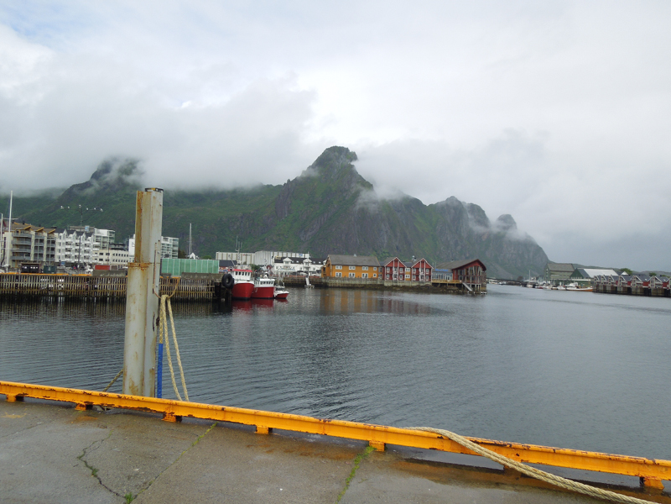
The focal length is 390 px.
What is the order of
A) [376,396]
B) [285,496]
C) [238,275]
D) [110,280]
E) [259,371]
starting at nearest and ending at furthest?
[285,496]
[376,396]
[259,371]
[110,280]
[238,275]

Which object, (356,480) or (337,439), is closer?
(356,480)

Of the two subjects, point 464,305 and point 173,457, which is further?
point 464,305

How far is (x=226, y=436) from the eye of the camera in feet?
23.6

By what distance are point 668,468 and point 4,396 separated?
1303 centimetres

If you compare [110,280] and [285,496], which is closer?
[285,496]

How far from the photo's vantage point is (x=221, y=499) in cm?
530

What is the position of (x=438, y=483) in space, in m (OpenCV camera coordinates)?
(1.54, 3.47, 5.90)

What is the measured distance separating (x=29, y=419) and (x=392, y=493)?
7.00 meters

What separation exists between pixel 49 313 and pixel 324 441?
42376mm

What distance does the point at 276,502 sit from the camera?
206 inches

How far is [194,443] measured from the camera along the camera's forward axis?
6883 mm

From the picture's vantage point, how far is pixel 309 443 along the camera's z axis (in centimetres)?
711

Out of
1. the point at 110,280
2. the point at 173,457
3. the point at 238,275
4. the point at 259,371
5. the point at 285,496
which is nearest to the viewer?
the point at 285,496

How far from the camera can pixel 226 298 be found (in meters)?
61.8

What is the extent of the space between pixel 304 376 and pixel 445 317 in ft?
115

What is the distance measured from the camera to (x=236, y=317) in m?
42.2

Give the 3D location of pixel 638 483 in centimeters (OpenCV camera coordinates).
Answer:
(514, 392, 667)

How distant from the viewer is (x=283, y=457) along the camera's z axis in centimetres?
650

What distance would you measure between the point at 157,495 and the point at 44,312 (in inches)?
1731

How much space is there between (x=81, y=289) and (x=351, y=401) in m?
51.7

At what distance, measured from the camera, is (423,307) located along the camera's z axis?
64125mm

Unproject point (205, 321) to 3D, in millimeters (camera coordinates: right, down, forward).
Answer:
(-12797, 6789, 38594)
